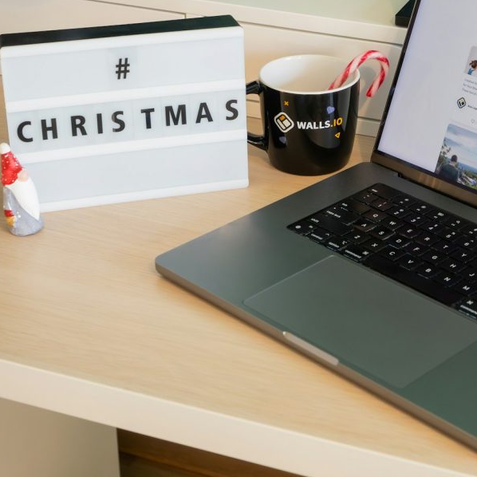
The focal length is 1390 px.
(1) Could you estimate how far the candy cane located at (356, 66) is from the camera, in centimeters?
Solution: 118.2
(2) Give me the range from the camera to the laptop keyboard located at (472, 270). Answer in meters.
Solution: 1.048
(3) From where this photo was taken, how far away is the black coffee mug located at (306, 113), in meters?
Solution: 1.151
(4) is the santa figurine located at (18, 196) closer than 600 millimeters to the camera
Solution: No.
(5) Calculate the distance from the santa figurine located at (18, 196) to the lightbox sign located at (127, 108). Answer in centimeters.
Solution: 11.1
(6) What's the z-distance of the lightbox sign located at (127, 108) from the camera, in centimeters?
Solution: 111.9
